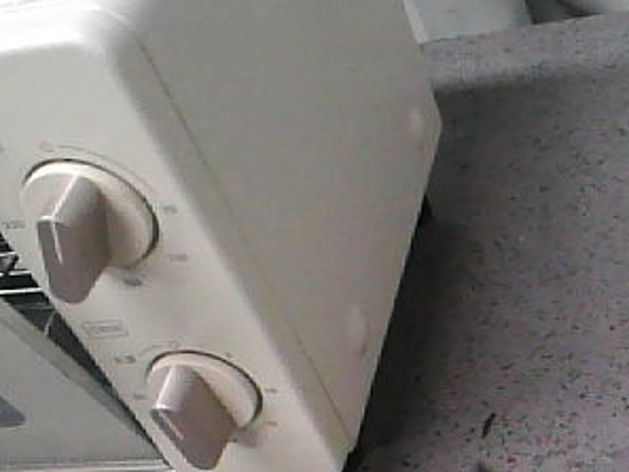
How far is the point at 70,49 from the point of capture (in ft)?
0.857

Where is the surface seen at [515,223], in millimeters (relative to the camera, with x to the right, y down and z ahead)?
(91, -6, 467)

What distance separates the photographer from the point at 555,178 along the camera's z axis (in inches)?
18.96

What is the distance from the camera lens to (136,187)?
0.937ft

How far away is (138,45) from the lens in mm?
270

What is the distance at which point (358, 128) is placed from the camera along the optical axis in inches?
15.32

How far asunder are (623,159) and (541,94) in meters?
0.079

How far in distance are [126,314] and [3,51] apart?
0.088 meters

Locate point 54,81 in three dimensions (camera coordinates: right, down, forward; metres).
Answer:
(-0.063, -0.037, 0.269)

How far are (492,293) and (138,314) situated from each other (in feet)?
0.566

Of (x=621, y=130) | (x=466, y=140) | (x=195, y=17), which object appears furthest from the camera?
(x=466, y=140)

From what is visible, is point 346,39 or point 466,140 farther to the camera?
point 466,140

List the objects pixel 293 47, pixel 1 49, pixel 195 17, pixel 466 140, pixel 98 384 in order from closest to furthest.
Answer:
pixel 1 49 → pixel 195 17 → pixel 293 47 → pixel 98 384 → pixel 466 140

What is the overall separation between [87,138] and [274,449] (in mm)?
127

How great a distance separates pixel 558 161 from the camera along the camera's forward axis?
1.610 ft

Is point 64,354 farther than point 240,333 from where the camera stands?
Yes

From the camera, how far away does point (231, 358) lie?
324mm

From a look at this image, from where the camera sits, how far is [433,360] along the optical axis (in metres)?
0.418

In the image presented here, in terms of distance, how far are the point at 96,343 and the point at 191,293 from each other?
4.5cm

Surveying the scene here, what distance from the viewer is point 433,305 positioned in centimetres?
44.4

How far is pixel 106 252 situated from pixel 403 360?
6.41 inches

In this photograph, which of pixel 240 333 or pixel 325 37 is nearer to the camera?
pixel 240 333

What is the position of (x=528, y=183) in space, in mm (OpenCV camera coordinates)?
(101, -26, 487)
